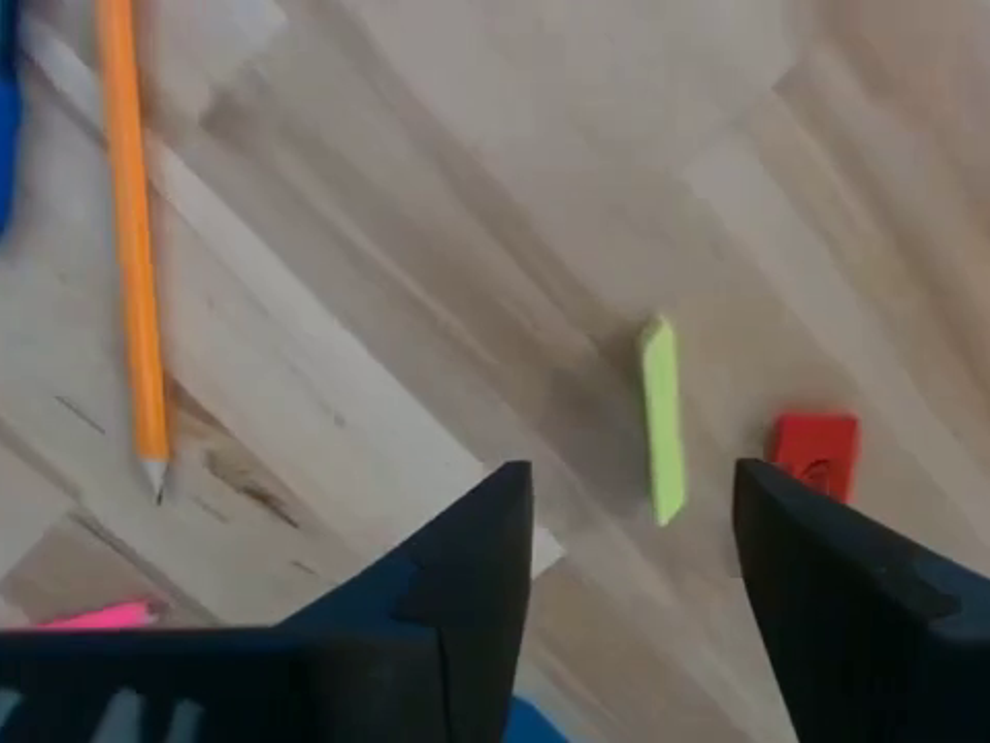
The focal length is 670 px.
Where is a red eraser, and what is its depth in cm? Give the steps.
Location: (813, 453)
Edge pixels: (765, 441), (856, 460)
Size in the image = sqrt((856 - 765)^2 + (460 - 441)^2) = 93 px
Real size: about 2.3 cm
Distance = focal length * real size / size in the image = 670 * 2.3 / 93 = 16.6 cm
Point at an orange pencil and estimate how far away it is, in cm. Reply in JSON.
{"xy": [135, 236], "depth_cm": 16.4}
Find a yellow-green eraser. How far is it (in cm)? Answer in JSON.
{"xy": [665, 420], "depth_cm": 17.0}
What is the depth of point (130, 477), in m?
0.18
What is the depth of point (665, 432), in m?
0.17
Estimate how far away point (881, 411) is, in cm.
17.5
